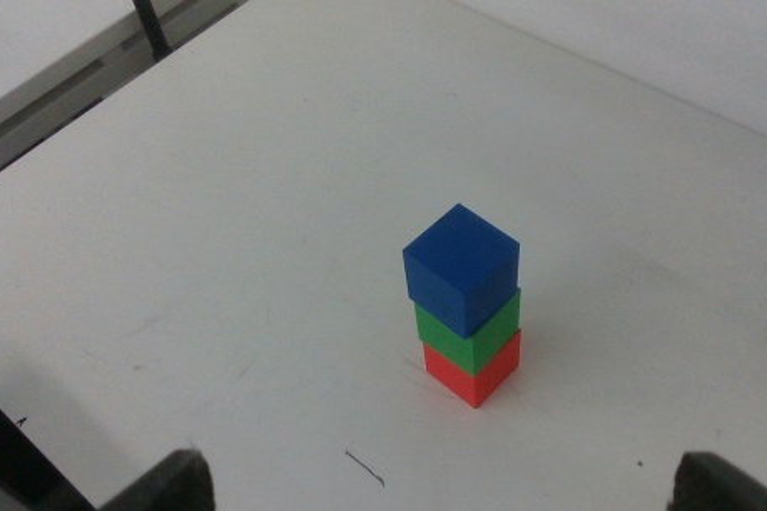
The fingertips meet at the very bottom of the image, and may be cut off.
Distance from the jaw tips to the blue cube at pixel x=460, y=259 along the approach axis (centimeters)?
32.1 cm

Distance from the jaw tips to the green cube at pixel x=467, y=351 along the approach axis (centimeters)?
34.3 cm

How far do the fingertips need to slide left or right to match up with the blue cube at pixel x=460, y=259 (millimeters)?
right: 27 mm

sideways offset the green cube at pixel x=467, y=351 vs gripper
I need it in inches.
right: 1.4 in

